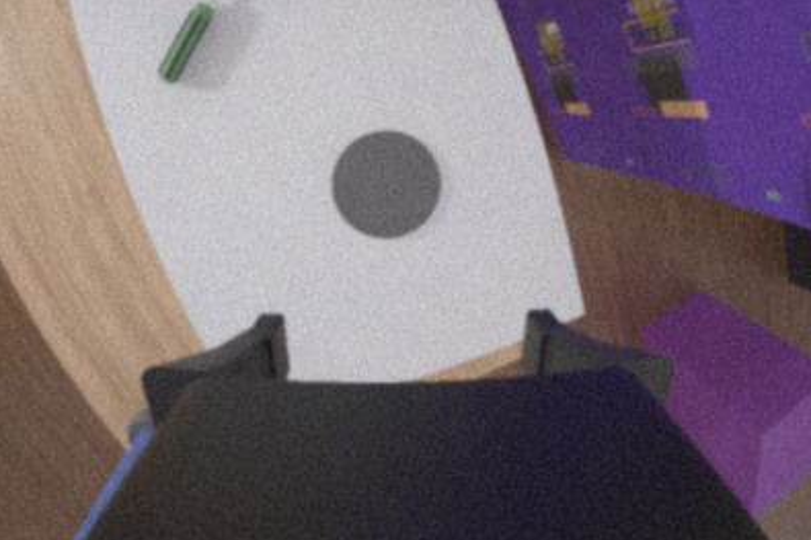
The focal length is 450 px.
* **L/R of the screwdriver w.r.t. gripper:** left
* **viewer distance to the coaster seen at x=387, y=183 (inches):** 15.6
* **pixel x=138, y=48 separation from fingertips (inches):** 15.2
* **lateral correction for pixel x=368, y=214:** left
